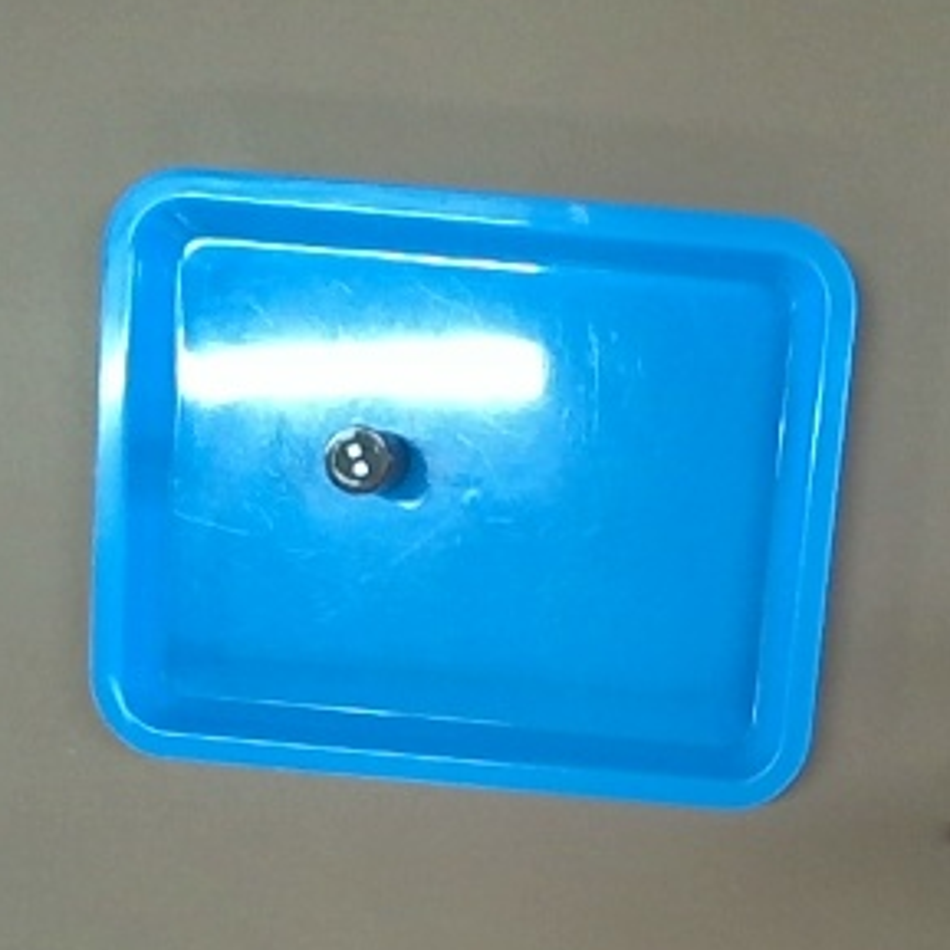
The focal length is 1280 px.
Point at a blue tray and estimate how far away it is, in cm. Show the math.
Pixel: (599, 389)
Opposite edges: (101, 458), (831, 519)
Apparent span = sqrt((831 - 101)^2 + (519 - 458)^2) = 733 px
True span ≈ 32.8 cm
Depth = focal length * true span / apparent span = 1280 * 32.8 / 733 = 57.3 cm
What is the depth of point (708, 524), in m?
0.60
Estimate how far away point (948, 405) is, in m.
0.59
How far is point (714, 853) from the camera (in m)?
0.62
